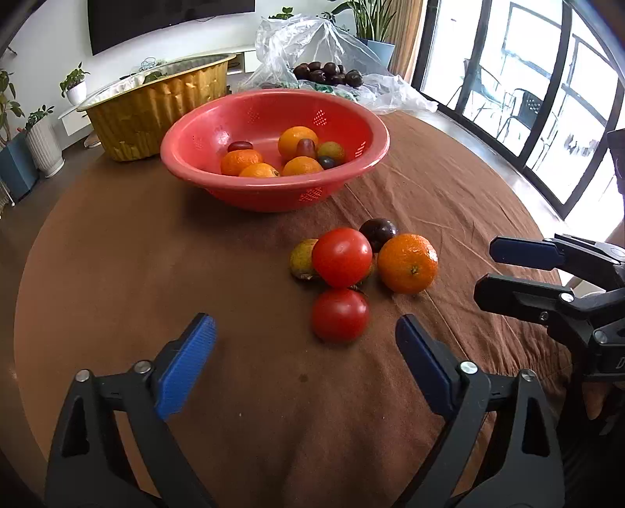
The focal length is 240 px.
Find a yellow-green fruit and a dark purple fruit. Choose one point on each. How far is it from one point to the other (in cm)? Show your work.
Yellow-green fruit: pixel (302, 257), depth ≈ 14.8 cm
Dark purple fruit: pixel (377, 232), depth ≈ 16.3 cm
Difference in the image plane ≈ 5.5 cm
Depth difference = 16.3 - 14.8 = 1.5 cm
Total distance = sqrt(difference in the image plane^2 + depth difference^2) = sqrt(5.5^2 + 1.5^2) = 5.7 cm
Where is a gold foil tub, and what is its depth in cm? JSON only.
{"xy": [156, 109], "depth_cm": 19.7}
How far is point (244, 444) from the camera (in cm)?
9.6
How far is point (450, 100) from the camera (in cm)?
177.8
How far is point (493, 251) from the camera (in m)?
0.134
